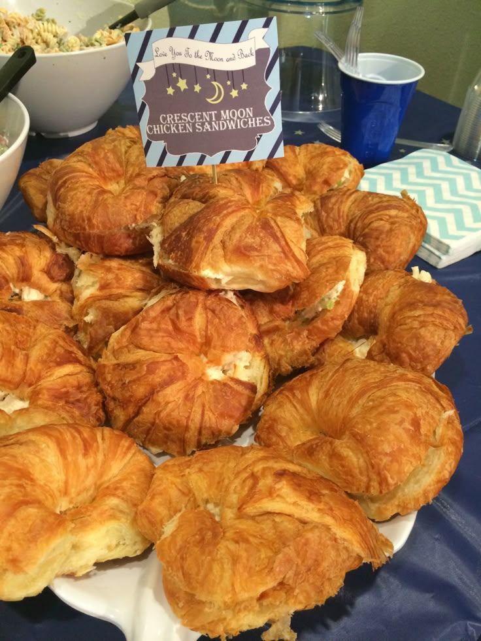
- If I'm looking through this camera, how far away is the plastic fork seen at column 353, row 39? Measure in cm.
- The z-distance from the camera to the plastic fork seen at column 353, row 39 is 81.2 centimeters.
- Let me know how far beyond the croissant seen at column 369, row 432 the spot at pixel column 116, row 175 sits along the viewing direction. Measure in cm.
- The depth of the spot at pixel column 116, row 175 exceeds that of the croissant seen at column 369, row 432 by 15.0 centimeters.
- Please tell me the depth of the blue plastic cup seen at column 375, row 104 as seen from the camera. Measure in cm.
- The distance from the camera to the blue plastic cup seen at column 375, row 104 is 81.6 centimeters.
